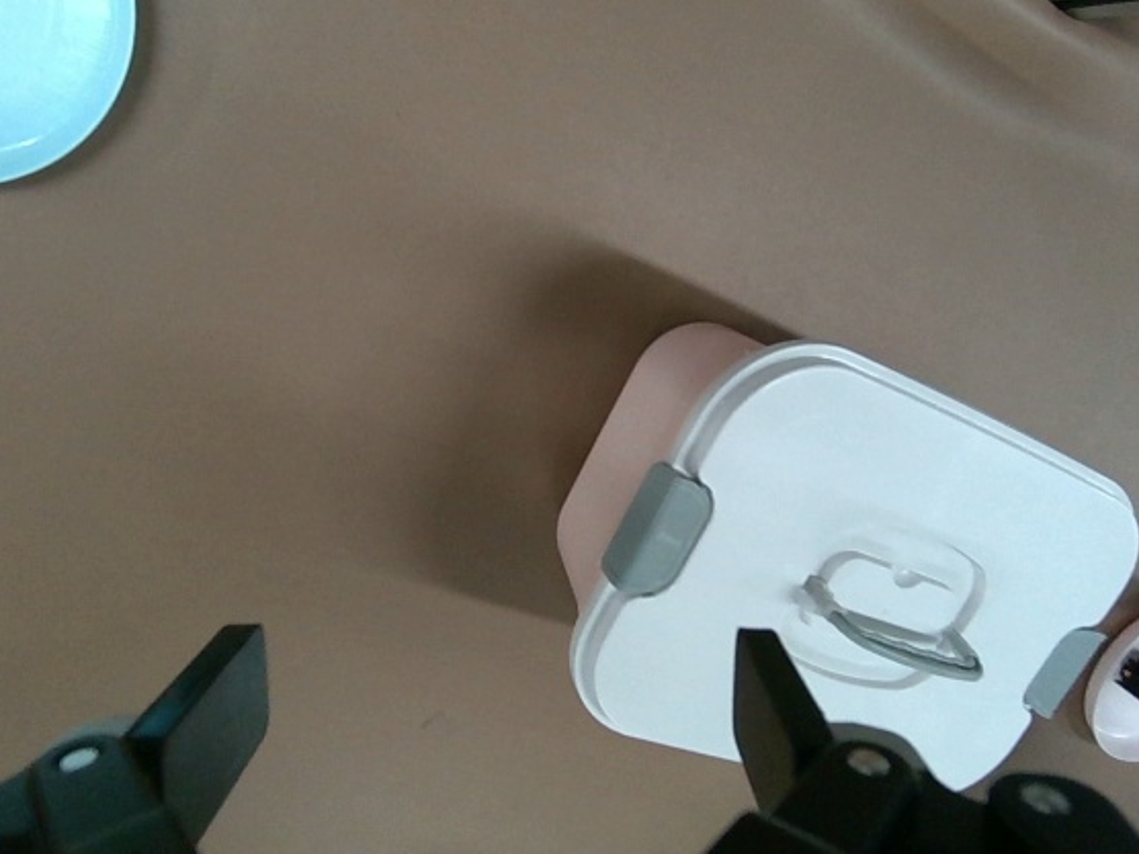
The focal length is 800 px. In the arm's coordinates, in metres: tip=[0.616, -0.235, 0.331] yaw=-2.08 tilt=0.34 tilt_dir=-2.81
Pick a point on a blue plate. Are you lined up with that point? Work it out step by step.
Blue plate: pixel (13, 13)
Where the gripper would land: (387, 311)
Offset right in the picture ≈ -0.166 m
Offset up in the picture ≈ 0.163 m
Picture right, in the arm's axes = (cos(yaw), sin(yaw)) = (cos(-2.08), sin(-2.08)) = (-0.487, -0.873)
Picture up, in the arm's axes = (-sin(yaw), cos(yaw)) = (0.873, -0.487)
Move = offset right × picture right + offset up × picture up = -0.166 × (-0.487, -0.873) + 0.163 × (0.873, -0.487) = (0.223, 0.066) m
Goal = tip + move = (0.616, -0.235) + (0.223, 0.066) = (0.839, -0.169) m
Length of the move = √(0.223² + 0.066²) = 0.233 m
Lined up (within 0.02 m)? 0.233 ≥ 0.02, so no
